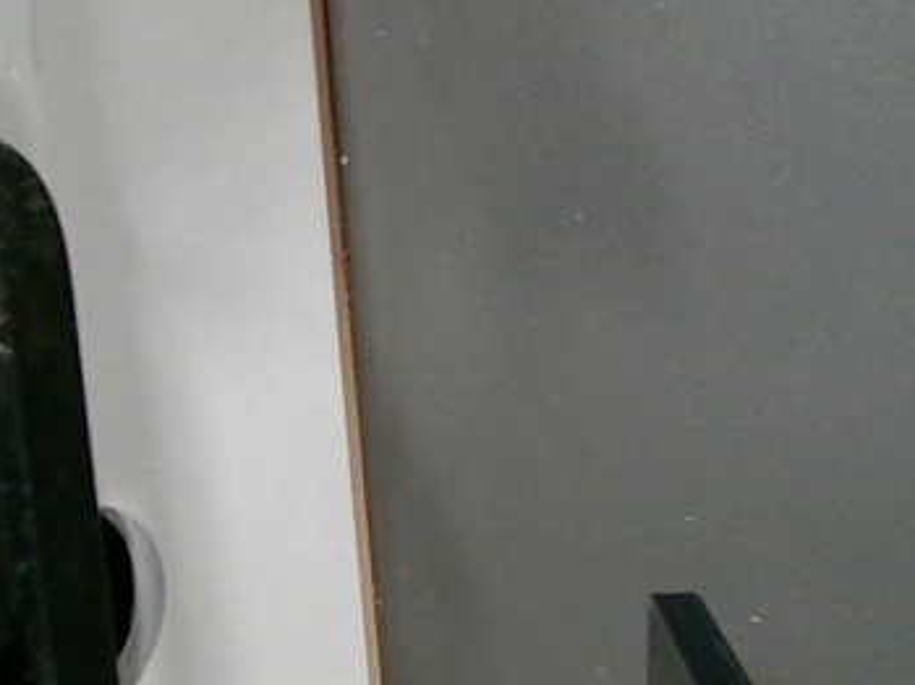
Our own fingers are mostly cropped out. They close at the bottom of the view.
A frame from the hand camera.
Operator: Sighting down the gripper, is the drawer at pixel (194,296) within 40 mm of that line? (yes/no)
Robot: No
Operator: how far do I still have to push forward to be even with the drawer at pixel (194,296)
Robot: 5.1 cm
